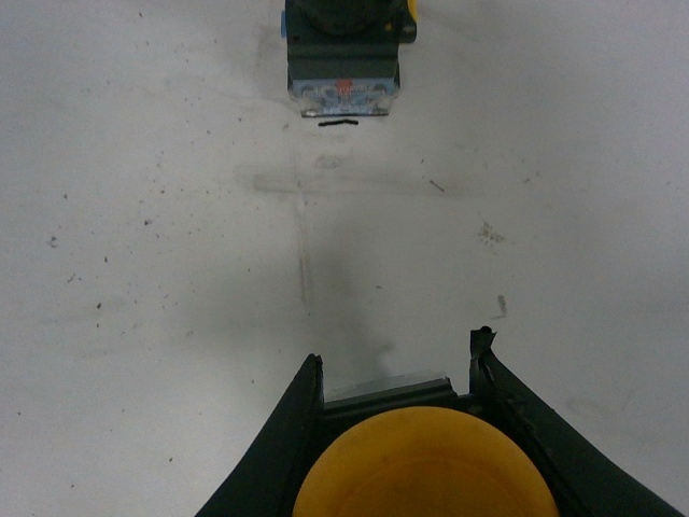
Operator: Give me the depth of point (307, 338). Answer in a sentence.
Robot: Point (307, 338) lies at roughly 5.8 inches from the camera.
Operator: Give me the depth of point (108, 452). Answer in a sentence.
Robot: Point (108, 452) lies at roughly 5.6 inches from the camera.
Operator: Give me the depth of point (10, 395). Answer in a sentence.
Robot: Point (10, 395) lies at roughly 5.7 inches from the camera.
